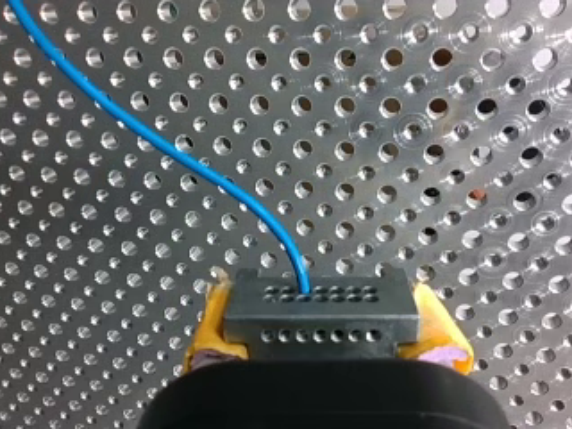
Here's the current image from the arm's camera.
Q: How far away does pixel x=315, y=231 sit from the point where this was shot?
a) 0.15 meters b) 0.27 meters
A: b
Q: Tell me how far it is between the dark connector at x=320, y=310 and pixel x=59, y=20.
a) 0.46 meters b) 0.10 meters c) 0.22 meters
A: c
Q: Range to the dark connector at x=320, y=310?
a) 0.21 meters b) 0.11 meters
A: b
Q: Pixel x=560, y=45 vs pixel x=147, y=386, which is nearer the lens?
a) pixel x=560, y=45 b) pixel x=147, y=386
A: a
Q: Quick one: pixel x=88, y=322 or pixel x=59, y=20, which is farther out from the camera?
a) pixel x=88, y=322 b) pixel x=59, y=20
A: a
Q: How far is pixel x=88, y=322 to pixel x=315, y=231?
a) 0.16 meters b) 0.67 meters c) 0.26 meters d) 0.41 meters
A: a
